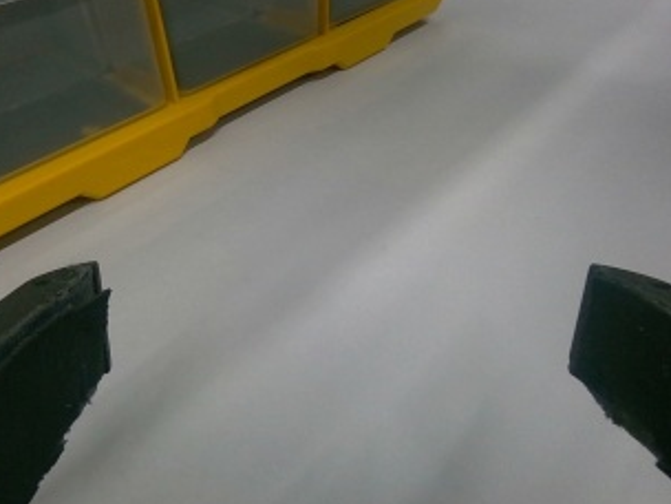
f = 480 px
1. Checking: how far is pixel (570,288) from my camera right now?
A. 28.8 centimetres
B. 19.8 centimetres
B
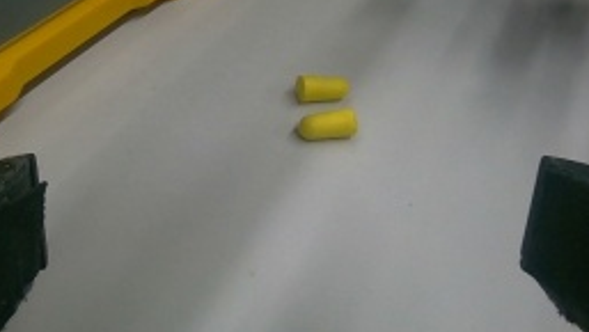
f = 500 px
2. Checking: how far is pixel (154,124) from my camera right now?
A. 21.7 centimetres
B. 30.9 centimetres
A
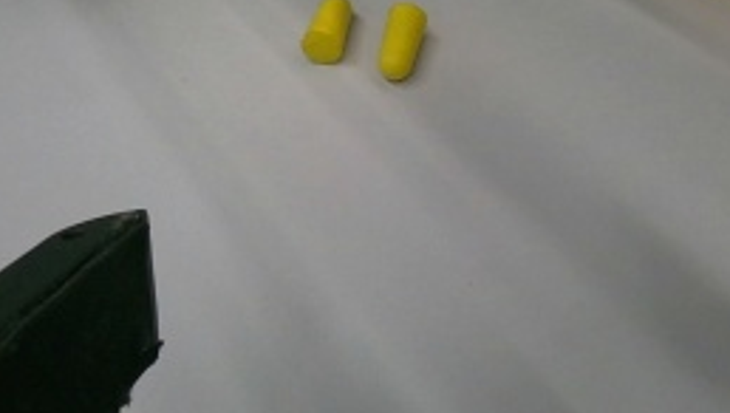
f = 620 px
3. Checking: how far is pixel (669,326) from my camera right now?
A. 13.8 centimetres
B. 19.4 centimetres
A
